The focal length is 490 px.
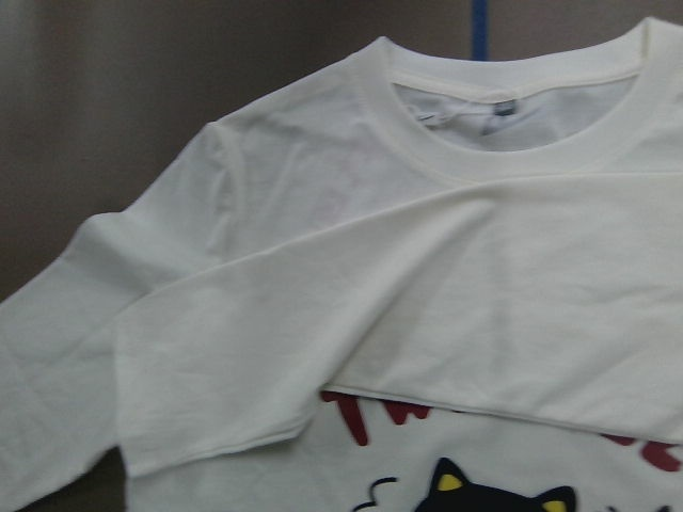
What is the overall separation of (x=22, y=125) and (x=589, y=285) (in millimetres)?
431

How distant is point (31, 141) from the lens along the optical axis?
389 millimetres

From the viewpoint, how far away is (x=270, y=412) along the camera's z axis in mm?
313

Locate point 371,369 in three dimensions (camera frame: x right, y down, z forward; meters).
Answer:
(0.018, 0.071, 0.304)

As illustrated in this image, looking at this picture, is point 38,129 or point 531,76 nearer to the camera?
point 531,76

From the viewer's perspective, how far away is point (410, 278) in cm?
31.1

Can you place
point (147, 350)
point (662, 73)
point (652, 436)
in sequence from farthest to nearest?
point (147, 350) → point (662, 73) → point (652, 436)

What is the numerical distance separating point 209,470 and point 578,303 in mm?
253

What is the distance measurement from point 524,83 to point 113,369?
13.32 inches

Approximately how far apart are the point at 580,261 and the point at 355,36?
0.210 m

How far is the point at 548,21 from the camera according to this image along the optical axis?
31.6 centimetres

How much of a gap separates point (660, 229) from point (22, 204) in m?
0.445

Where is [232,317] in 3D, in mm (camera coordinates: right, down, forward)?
(-75, 42, 333)

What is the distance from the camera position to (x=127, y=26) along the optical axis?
1.261ft

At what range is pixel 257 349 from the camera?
0.324 metres

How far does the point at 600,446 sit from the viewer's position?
0.272 m

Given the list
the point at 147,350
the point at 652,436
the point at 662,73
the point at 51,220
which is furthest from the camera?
the point at 51,220

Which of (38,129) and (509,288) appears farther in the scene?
(38,129)

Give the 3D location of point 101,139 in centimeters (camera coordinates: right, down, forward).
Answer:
(-18.4, -8.8, 37.6)

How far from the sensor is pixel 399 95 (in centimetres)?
33.0

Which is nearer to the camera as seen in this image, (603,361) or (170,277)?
(603,361)

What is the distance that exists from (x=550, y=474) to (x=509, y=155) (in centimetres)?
18.9

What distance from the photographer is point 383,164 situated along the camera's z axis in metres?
0.326
